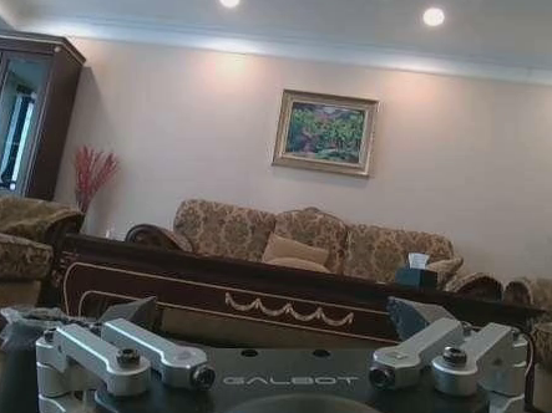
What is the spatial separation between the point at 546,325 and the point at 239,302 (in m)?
1.557

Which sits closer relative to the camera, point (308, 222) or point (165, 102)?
point (308, 222)

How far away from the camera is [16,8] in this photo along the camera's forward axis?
13.877 ft

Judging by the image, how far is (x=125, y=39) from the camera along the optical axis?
13.945ft

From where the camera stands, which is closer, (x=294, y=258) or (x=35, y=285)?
(x=35, y=285)

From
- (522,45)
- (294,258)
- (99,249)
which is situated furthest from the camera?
(522,45)

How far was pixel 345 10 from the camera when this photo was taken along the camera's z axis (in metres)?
3.708

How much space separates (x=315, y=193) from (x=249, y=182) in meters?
0.545

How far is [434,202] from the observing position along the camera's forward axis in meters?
3.916

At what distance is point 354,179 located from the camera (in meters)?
3.973

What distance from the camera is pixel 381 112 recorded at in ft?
13.284

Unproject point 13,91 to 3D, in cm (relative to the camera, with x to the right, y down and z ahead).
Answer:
(-214.2, -94.0, 382.1)

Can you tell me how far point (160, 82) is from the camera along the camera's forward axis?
4.171 m

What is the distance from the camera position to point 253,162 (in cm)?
402.7

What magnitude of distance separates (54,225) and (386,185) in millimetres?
2537

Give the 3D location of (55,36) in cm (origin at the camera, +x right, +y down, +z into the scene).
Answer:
(-177.7, -137.2, 378.9)

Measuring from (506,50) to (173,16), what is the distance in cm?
277.4

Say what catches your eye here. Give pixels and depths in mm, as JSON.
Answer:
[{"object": "table", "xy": [232, 296], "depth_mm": 1752}, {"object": "bin", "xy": [20, 380], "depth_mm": 1188}]
